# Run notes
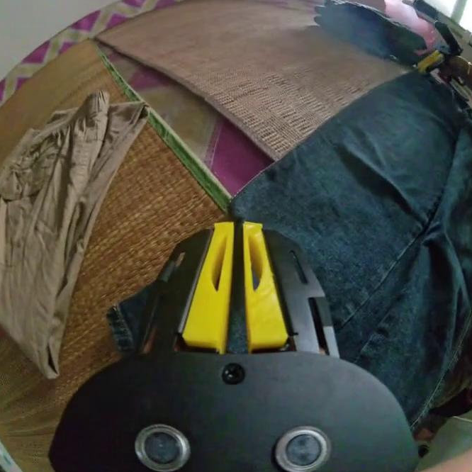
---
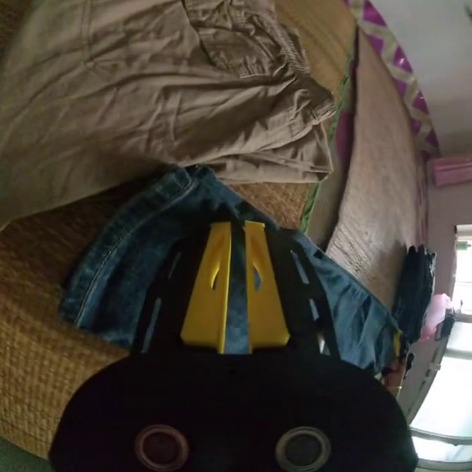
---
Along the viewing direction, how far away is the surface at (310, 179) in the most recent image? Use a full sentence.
The scene depth at the surface at (310, 179) in the most recent image is 0.264 m.
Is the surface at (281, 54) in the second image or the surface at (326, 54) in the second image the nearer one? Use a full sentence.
Of the surface at (281, 54) in the second image and the surface at (326, 54) in the second image, the lower depth value goes to the surface at (281, 54) in the second image.
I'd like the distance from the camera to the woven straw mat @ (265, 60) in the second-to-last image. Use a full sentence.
The distance between the lens and the woven straw mat @ (265, 60) in the second-to-last image is 0.340 m.
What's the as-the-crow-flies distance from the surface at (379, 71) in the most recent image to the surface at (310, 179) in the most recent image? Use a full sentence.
The surface at (379, 71) in the most recent image and the surface at (310, 179) in the most recent image are 1.092 m apart.
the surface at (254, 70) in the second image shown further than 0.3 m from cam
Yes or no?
no
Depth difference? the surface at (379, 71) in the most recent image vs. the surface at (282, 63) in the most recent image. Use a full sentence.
Relative to the surface at (282, 63) in the most recent image, the surface at (379, 71) in the most recent image is further back by 0.451 m.
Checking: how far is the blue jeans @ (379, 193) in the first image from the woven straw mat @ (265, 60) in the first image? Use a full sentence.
The blue jeans @ (379, 193) in the first image and the woven straw mat @ (265, 60) in the first image sit about 0.386 m from each other.
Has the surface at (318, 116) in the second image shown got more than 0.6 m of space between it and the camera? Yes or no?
no
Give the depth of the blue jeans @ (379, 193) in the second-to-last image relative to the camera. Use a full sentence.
The image puts the blue jeans @ (379, 193) in the second-to-last image at a depth of 0.215 m.
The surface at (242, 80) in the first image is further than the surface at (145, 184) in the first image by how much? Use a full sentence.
Measured from the camera, the surface at (242, 80) in the first image sits behind the surface at (145, 184) in the first image by 0.081 m.
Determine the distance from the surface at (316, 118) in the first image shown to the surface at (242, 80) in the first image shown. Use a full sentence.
The surface at (316, 118) in the first image shown and the surface at (242, 80) in the first image shown are 0.164 m apart.
